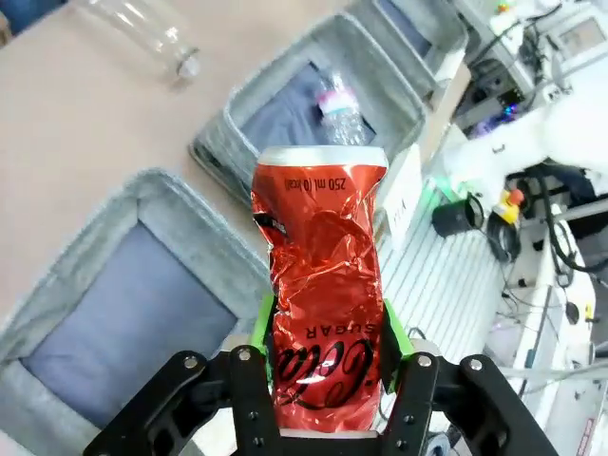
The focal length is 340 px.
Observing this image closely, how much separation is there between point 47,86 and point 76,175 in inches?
6.45

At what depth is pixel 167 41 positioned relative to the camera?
454 millimetres

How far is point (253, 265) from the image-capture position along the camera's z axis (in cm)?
41.2

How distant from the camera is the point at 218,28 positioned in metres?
0.504

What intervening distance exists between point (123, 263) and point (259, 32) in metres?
0.468

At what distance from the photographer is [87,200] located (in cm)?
35.7

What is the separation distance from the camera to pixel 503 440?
0.075 meters

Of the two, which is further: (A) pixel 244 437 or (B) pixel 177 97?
(B) pixel 177 97

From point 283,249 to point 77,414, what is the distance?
36.0cm

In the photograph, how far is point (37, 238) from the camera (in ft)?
1.039

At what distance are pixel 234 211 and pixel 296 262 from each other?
1.092ft

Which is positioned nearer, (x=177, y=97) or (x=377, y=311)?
(x=377, y=311)

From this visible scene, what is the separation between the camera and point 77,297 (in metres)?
0.329

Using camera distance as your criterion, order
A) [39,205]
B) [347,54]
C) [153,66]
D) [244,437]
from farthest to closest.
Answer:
[347,54], [153,66], [39,205], [244,437]

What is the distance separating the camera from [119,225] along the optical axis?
361 millimetres

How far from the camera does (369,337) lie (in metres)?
0.129

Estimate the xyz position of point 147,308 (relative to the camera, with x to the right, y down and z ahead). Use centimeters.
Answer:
(-19.1, 7.4, 36.7)

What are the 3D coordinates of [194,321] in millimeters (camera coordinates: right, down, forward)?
(-140, 91, 388)

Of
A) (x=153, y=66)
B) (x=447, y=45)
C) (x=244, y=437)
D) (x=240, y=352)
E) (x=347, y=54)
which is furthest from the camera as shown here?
(x=447, y=45)

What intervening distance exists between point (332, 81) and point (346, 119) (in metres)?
0.085

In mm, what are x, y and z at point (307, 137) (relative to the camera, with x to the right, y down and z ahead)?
(-6, -173, 530)

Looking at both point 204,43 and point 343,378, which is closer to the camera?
point 343,378

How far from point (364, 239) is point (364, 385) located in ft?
0.190
